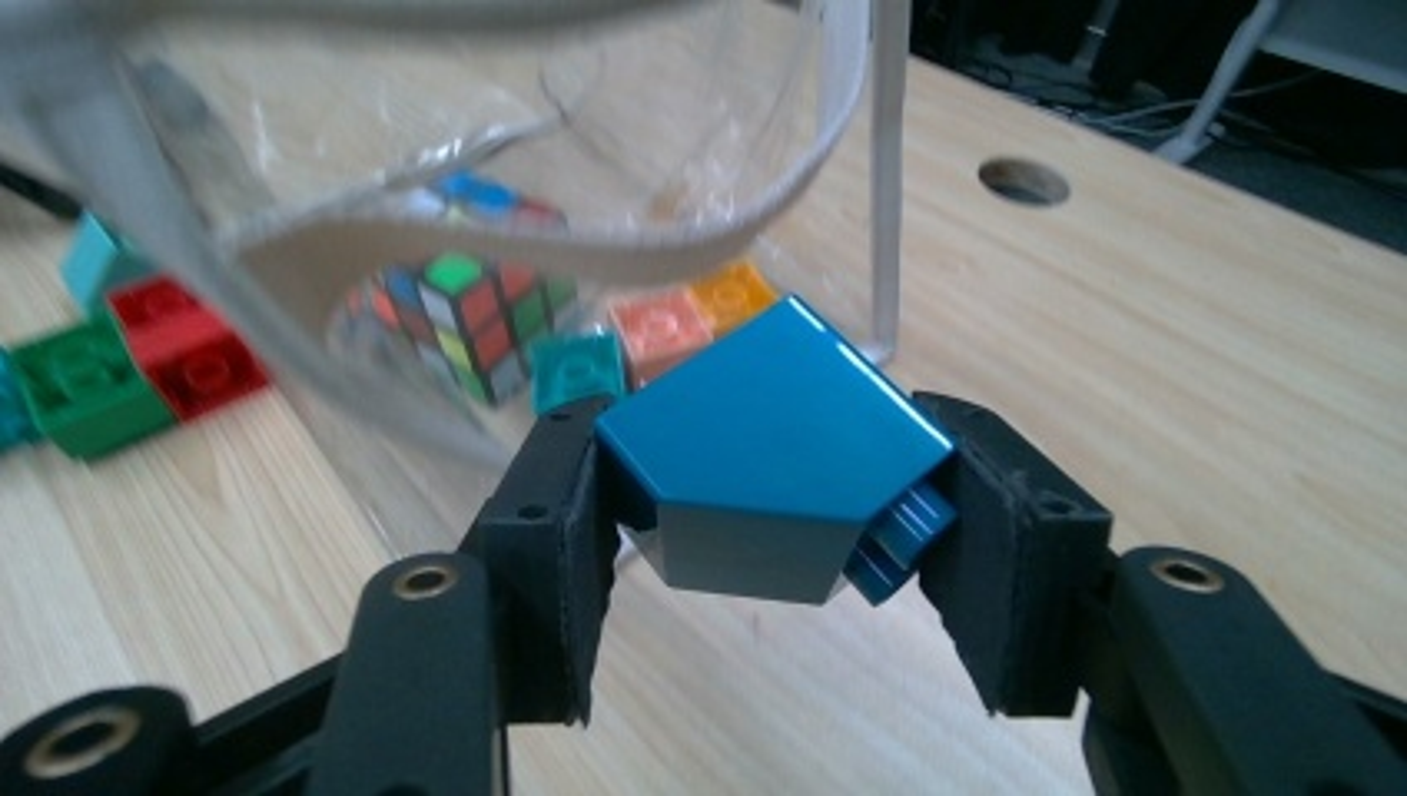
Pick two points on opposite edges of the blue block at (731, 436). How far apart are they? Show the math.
Physical size ≈ 3.1 cm
Edge pixels: (666, 376), (850, 548)
Apparent size = √((850 - 666)² + (548 - 376)²) = 252 px
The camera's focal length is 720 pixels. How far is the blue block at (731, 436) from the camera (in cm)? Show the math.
Distance from the camera = focal length · physical size / apparent size = 720 · 3.1 / 252 = 8.9 cm
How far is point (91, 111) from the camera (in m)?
0.076
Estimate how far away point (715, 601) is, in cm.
22.5
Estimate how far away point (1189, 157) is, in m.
1.705
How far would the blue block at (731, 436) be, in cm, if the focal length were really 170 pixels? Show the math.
Distance from the camera = focal length · physical size / apparent size = 170 · 3.1 / 252 = 2.1 cm
